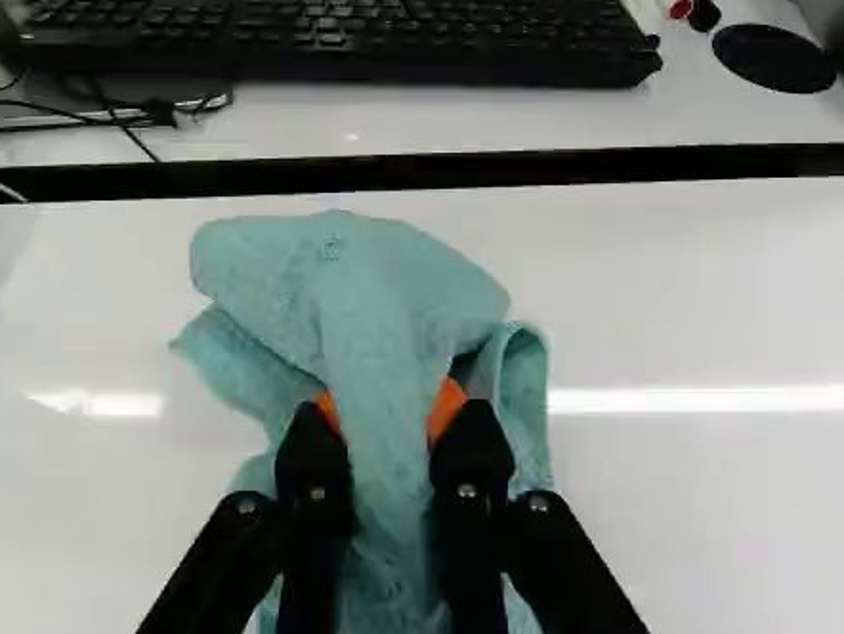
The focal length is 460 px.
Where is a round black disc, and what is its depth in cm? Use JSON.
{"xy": [766, 54], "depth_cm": 34.6}
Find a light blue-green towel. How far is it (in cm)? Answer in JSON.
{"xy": [356, 306], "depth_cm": 12.6}
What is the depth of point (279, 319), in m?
0.141
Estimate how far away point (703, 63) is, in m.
0.344
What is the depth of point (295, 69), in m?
0.312
